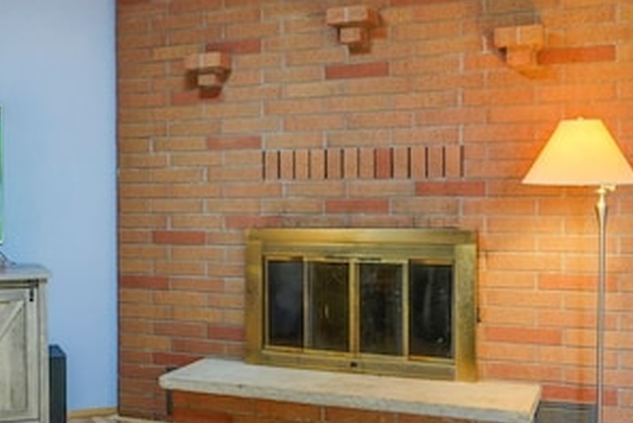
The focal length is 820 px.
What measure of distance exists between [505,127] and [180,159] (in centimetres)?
144

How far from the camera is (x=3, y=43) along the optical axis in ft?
12.2

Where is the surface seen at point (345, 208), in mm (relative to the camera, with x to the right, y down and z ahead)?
(115, -14, 3581)

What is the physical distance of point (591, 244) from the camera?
129 inches

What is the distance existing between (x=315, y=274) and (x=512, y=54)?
1.18 meters

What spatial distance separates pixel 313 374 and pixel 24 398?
120 cm

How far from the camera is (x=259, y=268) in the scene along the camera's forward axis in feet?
11.8

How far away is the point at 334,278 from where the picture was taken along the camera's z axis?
11.5ft

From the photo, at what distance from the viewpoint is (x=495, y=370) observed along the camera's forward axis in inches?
134

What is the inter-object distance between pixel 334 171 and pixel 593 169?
3.57ft

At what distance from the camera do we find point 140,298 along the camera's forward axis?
12.8ft

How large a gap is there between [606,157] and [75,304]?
2.43 meters

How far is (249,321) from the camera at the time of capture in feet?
11.9

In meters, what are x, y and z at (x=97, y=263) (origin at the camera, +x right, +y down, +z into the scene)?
(-1.08, 0.26, 3.93)

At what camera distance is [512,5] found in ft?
11.0

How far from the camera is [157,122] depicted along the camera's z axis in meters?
3.85

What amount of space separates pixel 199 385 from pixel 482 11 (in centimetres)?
188

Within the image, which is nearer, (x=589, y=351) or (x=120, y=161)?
(x=589, y=351)

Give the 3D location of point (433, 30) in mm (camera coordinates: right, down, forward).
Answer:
(466, -740, 3459)
